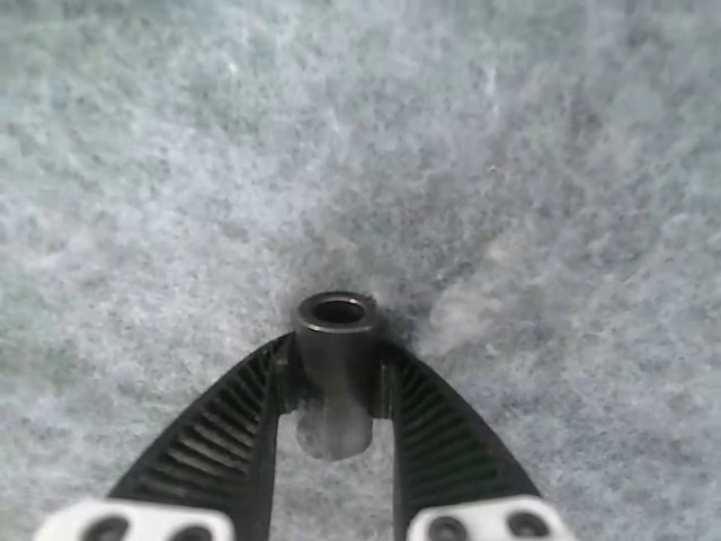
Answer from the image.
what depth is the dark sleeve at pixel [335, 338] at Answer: The camera is 4.1 inches from the dark sleeve at pixel [335, 338].
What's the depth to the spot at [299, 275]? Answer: It's about 4.5 inches away.
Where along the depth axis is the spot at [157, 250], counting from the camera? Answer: It's about 4.5 inches away.
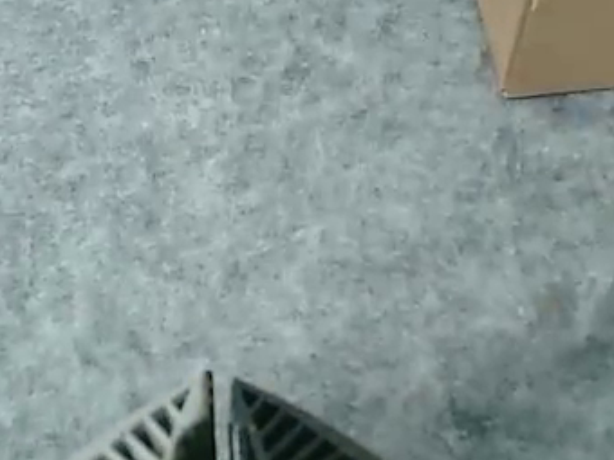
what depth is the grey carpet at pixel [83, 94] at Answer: The camera is 9.4 inches from the grey carpet at pixel [83, 94].
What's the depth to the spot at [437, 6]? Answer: It's about 9.8 inches away.
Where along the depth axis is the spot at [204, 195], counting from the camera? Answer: It's about 8.9 inches away.
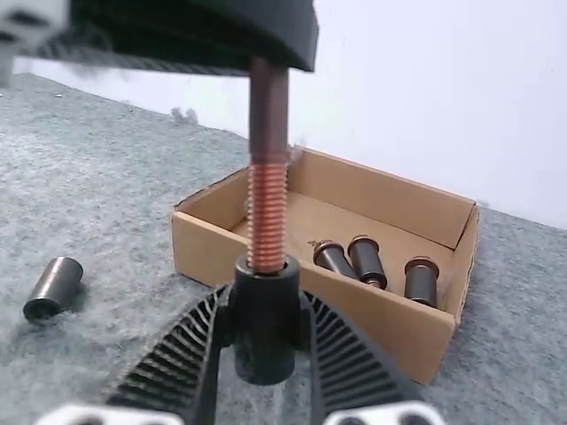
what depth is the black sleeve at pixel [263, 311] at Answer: The camera is 4.3 inches from the black sleeve at pixel [263, 311].
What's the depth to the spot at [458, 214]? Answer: It's about 12.4 inches away.
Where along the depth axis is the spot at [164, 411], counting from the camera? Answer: It's about 3.1 inches away.
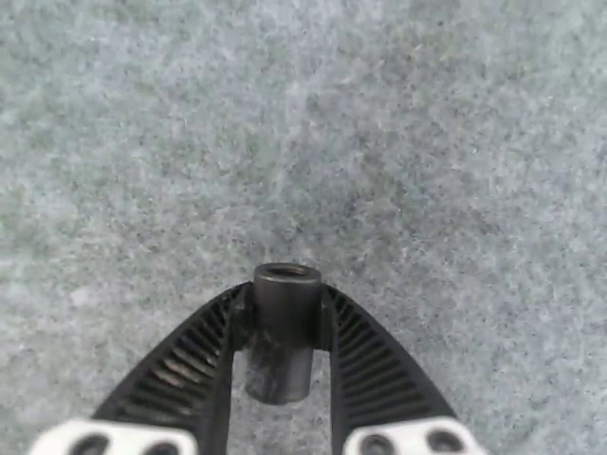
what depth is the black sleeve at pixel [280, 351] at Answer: The camera is 4.6 inches from the black sleeve at pixel [280, 351].
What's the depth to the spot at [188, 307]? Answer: It's about 5.6 inches away.
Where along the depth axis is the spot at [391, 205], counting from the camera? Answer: It's about 5.9 inches away.
